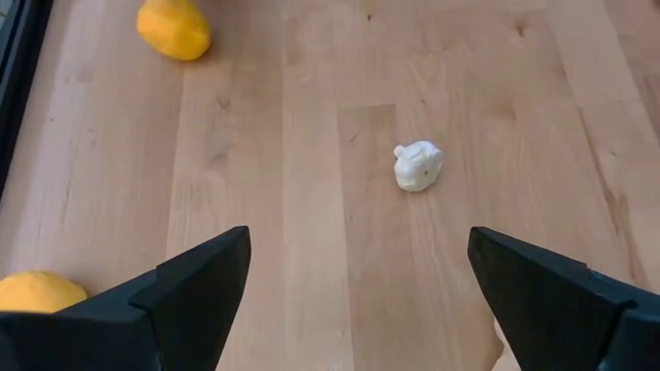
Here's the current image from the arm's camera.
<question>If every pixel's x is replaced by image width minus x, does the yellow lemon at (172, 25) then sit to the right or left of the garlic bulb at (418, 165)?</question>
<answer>Right.</answer>
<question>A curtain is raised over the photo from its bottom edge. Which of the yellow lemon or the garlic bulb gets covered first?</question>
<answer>The garlic bulb.</answer>
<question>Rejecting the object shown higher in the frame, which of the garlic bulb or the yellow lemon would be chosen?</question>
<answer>The garlic bulb.</answer>
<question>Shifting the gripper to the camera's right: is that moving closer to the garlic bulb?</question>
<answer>Yes.</answer>
